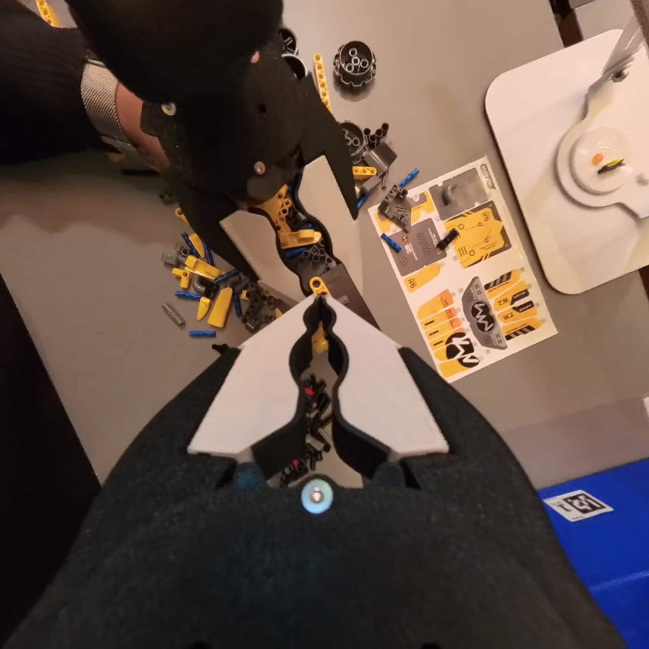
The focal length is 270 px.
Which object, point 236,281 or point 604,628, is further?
point 236,281

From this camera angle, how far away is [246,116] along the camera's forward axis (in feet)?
0.424

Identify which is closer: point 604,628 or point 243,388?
point 604,628

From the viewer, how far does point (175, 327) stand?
10.31 inches

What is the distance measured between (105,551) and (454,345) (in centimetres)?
28.4

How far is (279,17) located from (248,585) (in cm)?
11.3

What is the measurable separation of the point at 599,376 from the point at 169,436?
39.0 centimetres

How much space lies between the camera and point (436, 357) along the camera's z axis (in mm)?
275

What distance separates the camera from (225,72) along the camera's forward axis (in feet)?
0.217

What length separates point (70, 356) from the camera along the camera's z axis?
0.258 m

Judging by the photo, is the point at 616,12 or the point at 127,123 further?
the point at 616,12

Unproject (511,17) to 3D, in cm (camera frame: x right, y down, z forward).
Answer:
(18.1, -29.7, 26.3)

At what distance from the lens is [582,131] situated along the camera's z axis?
26.3 cm

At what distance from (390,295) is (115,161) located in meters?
0.286

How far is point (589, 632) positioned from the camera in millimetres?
40

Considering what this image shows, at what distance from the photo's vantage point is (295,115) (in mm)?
134

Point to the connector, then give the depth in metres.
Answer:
(317, 284), 0.161 metres

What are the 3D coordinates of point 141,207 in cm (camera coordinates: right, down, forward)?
(-17.1, -11.0, 25.5)
